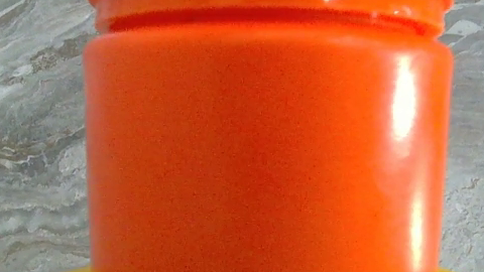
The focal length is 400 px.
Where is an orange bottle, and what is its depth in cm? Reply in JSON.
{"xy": [269, 72], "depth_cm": 4.5}
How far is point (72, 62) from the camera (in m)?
0.350
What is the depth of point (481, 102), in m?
0.318
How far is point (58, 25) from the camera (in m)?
0.380
